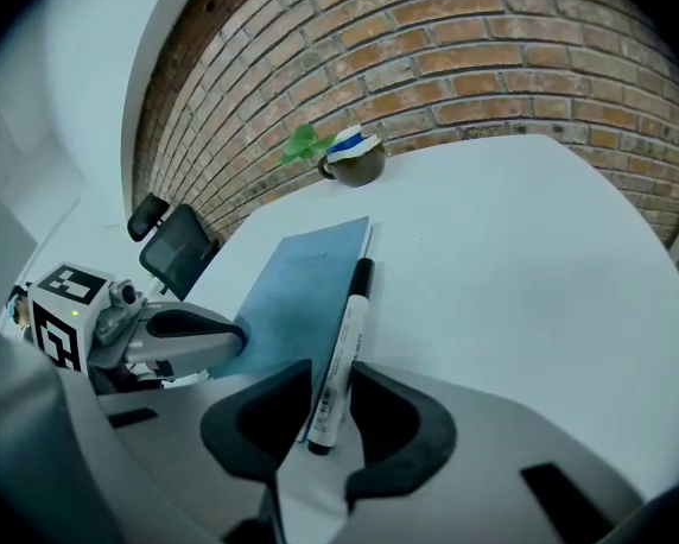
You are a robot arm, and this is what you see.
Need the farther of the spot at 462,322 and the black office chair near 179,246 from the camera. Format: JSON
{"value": "black office chair near 179,246"}
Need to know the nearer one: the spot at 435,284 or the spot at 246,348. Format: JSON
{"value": "spot at 435,284"}
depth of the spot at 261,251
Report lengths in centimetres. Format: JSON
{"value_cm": 31.3}
